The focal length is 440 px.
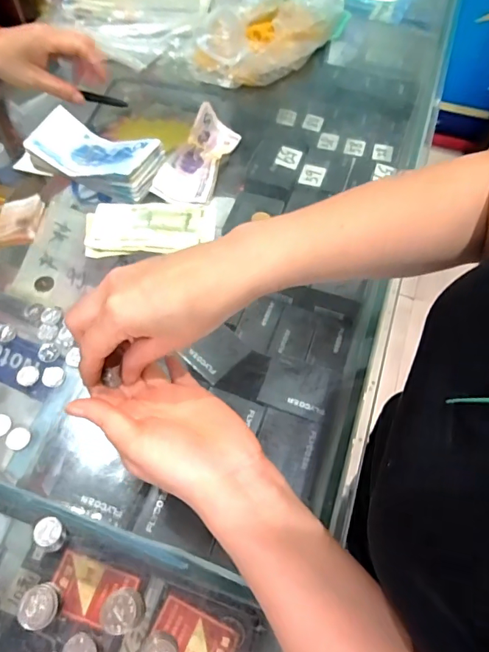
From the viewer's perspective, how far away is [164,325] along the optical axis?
0.274 m

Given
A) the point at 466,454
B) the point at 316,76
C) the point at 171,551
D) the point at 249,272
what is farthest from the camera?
the point at 316,76

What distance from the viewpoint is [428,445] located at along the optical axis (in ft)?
0.744

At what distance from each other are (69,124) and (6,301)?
0.875ft

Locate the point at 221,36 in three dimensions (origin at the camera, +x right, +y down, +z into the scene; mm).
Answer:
(-30, -386, 601)

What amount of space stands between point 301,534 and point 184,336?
0.143 meters

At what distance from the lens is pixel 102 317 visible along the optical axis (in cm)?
27.0

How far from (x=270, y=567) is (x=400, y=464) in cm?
9.6

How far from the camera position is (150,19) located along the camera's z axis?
66.3 cm

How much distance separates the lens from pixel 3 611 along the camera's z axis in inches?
16.82

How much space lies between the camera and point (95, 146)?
20.60 inches

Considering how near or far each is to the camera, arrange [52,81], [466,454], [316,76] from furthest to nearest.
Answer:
[316,76] → [52,81] → [466,454]

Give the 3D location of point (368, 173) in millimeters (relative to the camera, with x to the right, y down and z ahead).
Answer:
(162, -199, 586)

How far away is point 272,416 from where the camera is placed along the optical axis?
439mm

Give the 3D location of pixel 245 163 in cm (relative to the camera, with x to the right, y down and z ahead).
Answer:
(0.1, -29.2, 80.5)

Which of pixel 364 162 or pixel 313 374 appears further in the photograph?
pixel 364 162

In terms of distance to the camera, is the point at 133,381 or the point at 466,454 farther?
the point at 133,381

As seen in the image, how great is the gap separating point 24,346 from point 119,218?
0.197 m

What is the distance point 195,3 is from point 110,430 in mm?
648

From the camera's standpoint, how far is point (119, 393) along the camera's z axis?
318 millimetres

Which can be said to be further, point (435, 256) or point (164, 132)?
point (164, 132)

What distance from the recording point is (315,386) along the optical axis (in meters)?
0.458

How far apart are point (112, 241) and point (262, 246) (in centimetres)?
23.0
